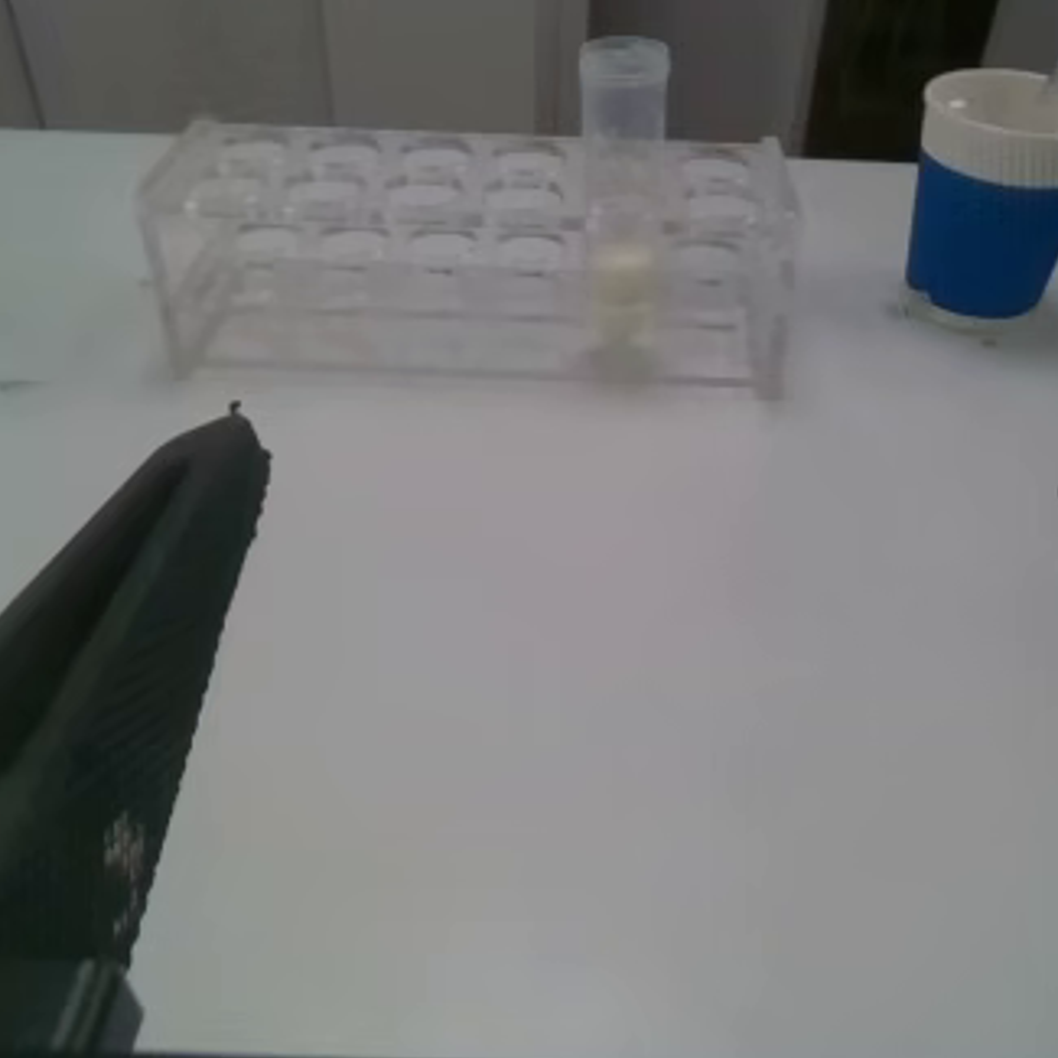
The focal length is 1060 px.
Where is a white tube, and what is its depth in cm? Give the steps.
Position in the image: (623, 219)
Edge pixels: (624, 37), (632, 378)
Apparent size = √((632 − 624)² + (378 − 37)²) = 341 px
Real size ≈ 12.4 cm
Distance from the camera = focal length × real size / apparent size = 1060 × 12.4 / 341 = 38.5 cm
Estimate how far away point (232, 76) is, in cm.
133.5
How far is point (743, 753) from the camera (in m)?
0.284
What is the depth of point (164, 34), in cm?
131.1
